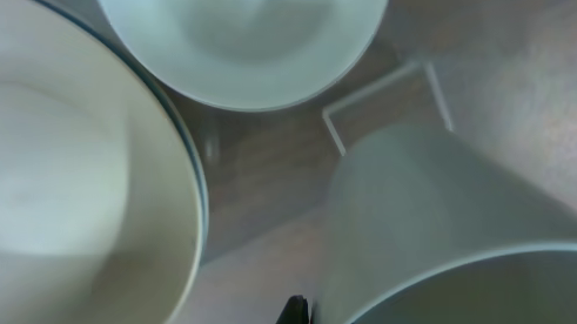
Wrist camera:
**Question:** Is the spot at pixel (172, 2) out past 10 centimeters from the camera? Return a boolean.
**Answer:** true

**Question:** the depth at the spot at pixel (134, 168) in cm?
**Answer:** Roughly 22.5 centimeters.

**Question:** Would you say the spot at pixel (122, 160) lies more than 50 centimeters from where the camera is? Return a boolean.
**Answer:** false

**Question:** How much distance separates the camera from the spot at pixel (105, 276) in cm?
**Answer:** The depth is 23.8 centimeters.

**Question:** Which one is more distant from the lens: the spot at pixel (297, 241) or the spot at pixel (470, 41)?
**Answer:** The spot at pixel (297, 241) is farther.

